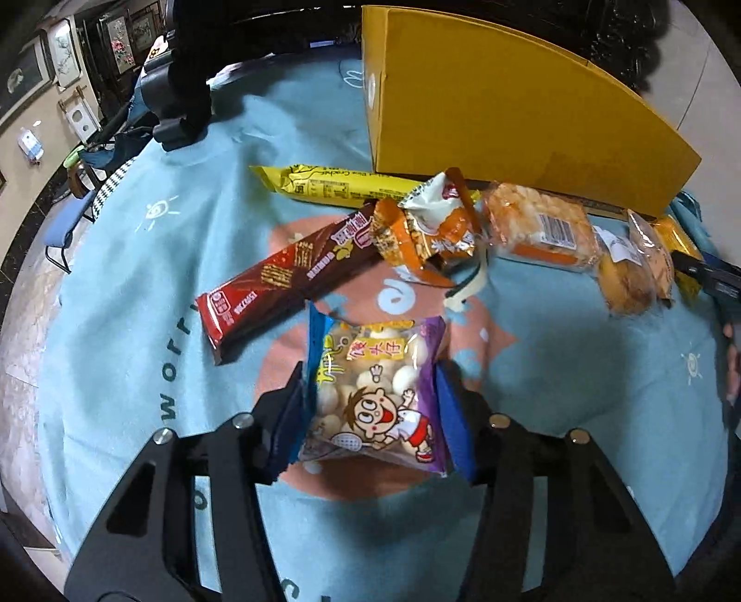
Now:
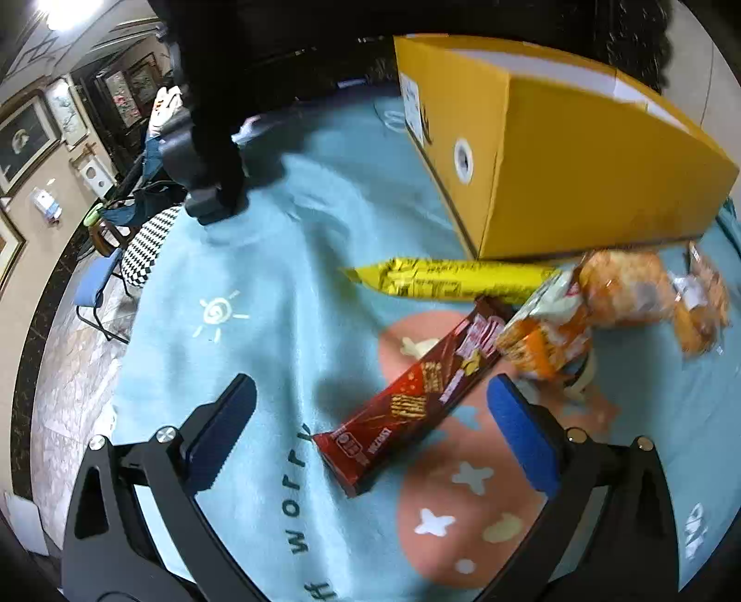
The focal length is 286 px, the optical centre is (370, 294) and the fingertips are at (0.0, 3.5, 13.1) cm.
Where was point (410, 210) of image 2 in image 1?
[337, 142]
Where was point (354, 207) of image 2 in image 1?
[288, 136]
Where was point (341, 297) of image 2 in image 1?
[253, 198]
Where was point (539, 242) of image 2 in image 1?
[436, 164]
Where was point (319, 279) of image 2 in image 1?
[239, 183]
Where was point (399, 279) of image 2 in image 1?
[297, 179]
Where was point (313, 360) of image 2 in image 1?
[216, 244]
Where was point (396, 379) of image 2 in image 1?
[273, 254]
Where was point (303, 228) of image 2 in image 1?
[240, 147]
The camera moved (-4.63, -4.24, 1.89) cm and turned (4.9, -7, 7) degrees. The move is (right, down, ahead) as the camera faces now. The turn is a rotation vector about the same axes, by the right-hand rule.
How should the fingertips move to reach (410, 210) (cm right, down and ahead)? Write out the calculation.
In image 1: (337, 142)
Lens distortion: too large to triangulate
Depth by eye ~ 20.2 cm
Right of the camera ~ 2.9 cm
Down from the camera ~ -6.2 cm
From the fingertips = (right, down, depth) - fingertips = (2.9, -6.2, 20.2) - (0.0, 3.5, 13.1) = (2.9, -9.7, 7.1) cm
Would closing now pinch that exact spot? no
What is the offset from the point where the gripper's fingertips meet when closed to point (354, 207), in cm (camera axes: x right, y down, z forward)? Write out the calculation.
In image 1: (288, 136)
Lens distortion: too large to triangulate
Depth by eye ~ 20.3 cm
Right of the camera ~ -1.1 cm
Down from the camera ~ -6.4 cm
From the fingertips = (right, down, depth) - fingertips = (-1.1, -6.4, 20.3) - (0.0, 3.5, 13.1) = (-1.1, -9.9, 7.2) cm
Would closing now pinch that exact spot? no
